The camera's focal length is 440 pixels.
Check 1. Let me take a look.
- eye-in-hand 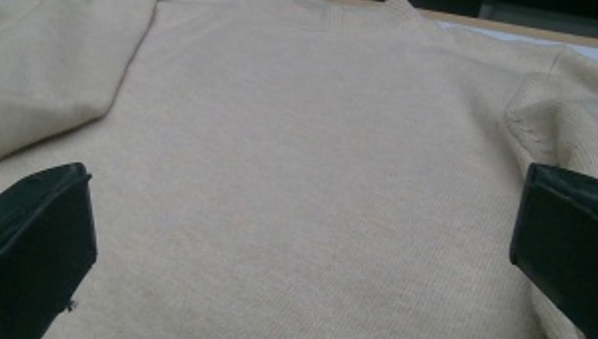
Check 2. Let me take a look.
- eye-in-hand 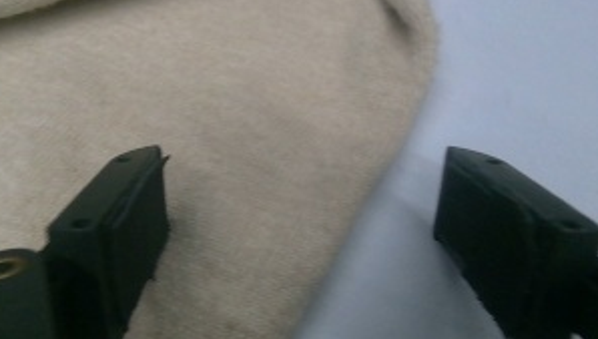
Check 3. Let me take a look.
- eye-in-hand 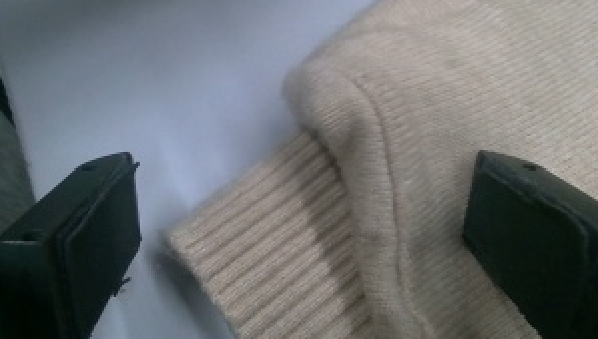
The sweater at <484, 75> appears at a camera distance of 0.105m.
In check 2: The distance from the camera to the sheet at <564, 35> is 0.147m.
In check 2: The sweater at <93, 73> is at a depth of 0.105m.
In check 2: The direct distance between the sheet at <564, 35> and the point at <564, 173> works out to 0.054m.
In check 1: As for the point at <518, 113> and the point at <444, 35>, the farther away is the point at <444, 35>.
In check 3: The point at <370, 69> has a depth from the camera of 0.102m.
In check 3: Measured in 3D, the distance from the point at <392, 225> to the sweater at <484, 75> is 0.043m.
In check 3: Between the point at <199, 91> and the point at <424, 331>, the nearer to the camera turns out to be the point at <424, 331>.
